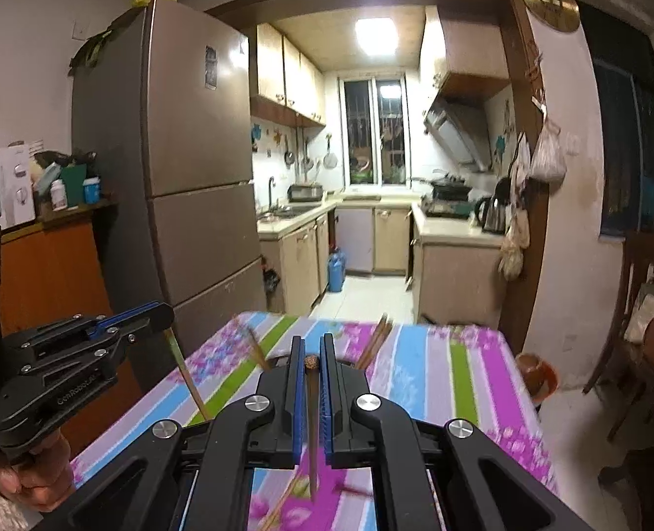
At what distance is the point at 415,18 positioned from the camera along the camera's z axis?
1621mm

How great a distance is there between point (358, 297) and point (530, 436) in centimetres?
236.9

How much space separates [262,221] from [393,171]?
1.977m

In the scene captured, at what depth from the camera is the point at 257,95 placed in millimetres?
1681

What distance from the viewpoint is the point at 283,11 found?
3.931 feet

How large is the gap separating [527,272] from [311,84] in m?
2.520

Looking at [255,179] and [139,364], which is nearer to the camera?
[139,364]

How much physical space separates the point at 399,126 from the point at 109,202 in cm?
317.9

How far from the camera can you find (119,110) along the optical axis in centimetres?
71.4

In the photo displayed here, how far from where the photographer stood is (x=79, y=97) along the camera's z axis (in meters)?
0.773

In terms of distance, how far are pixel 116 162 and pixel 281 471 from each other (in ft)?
3.242

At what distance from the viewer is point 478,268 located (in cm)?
149.6

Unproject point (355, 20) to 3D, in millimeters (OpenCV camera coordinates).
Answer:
(247, -1862, 1732)

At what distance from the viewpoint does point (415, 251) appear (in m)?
1.991

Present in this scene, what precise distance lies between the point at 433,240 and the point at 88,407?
5.594 feet

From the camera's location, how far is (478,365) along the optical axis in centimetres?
59.3

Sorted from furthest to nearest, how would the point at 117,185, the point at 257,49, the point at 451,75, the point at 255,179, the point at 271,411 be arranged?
1. the point at 255,179
2. the point at 257,49
3. the point at 451,75
4. the point at 117,185
5. the point at 271,411

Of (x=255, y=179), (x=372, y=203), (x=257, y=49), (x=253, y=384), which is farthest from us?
(x=372, y=203)

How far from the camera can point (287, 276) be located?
187.9cm

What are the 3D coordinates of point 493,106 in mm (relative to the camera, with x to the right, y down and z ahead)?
(1114, -1039, 1563)

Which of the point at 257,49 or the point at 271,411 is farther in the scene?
the point at 257,49

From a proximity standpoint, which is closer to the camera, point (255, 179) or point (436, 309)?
point (436, 309)

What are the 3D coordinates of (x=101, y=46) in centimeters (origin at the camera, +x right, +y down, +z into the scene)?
(-84.1, -84.4, 66.8)
